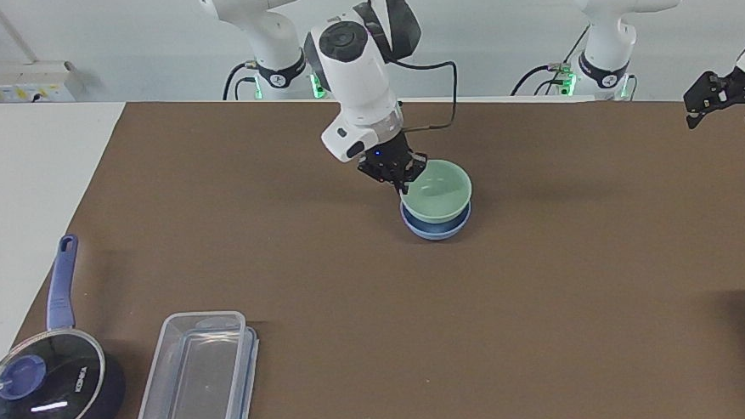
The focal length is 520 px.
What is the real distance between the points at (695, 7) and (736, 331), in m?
1.30
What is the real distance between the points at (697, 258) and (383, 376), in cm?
63.3
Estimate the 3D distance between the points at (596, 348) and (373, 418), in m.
0.40
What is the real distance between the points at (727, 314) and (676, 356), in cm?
13.8
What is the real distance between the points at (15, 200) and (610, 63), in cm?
133.8
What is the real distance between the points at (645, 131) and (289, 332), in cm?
88.1
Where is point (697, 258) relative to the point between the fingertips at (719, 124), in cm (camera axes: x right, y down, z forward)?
7.7, 22.6, 22.4
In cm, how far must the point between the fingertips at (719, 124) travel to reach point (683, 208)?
33.0
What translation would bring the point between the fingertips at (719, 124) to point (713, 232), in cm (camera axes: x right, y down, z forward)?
12.6, 17.7, 26.2
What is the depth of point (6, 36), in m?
1.75
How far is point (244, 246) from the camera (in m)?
1.01
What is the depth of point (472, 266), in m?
0.99
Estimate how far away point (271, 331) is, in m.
0.91
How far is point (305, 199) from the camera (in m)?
1.07
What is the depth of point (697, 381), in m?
0.87
